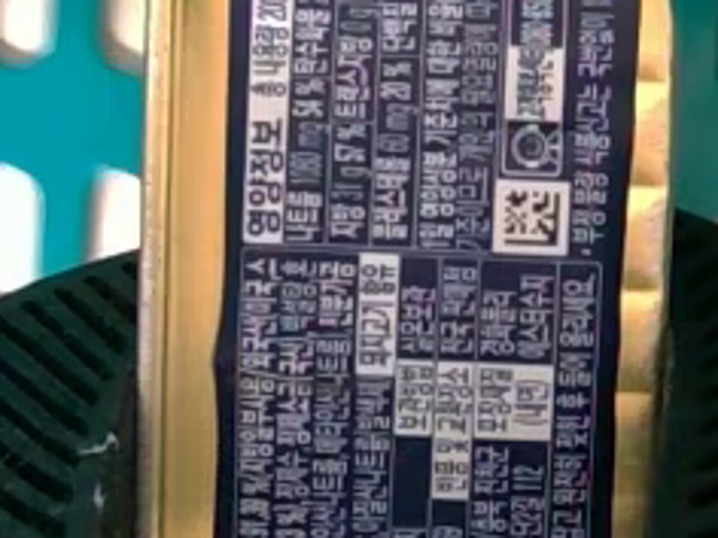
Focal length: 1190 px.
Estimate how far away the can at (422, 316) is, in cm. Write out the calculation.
True size ≈ 4.7 cm
Endpoints: (144, 312), (661, 321)
Size in pixels = √((661 − 144)² + (321 − 312)²) = 517 px
Depth = focal length × true size ÷ size in pixels = 1190 × 4.7 ÷ 517 = 10.8 cm
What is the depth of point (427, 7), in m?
0.108
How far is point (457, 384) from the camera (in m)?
0.109
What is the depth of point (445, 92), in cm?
10.8
